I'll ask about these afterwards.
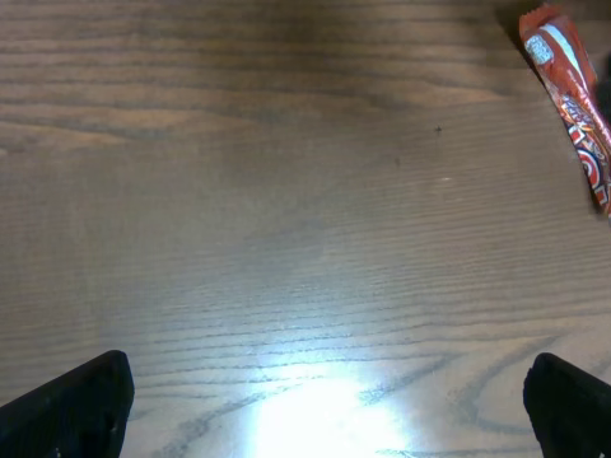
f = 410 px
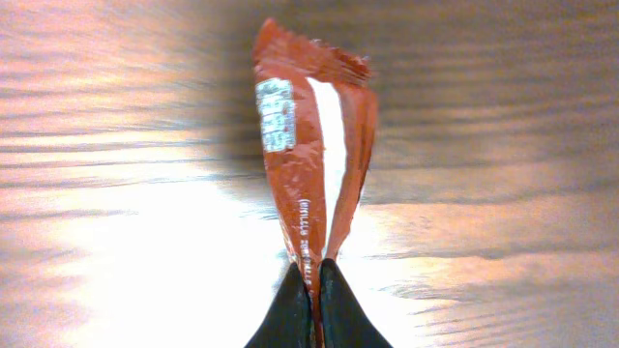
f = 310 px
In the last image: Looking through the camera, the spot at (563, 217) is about 0.138 m away.
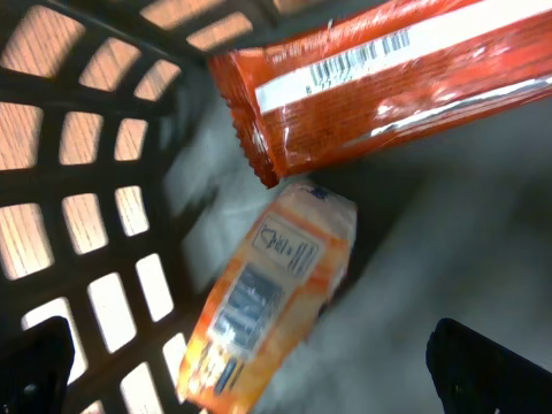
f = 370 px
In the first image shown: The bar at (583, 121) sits 0.293 m from the camera.
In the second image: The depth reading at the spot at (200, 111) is 0.116 m.
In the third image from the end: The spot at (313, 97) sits 0.284 m from the camera.
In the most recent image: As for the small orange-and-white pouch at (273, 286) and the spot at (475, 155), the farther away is the spot at (475, 155).
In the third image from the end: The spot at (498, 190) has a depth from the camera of 0.295 m.
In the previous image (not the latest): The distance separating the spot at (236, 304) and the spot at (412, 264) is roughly 0.078 m.
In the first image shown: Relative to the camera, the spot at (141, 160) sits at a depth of 0.277 m.
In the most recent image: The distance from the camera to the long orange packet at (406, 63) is 0.114 m.
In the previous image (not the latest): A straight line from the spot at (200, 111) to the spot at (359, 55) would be 0.063 m long.
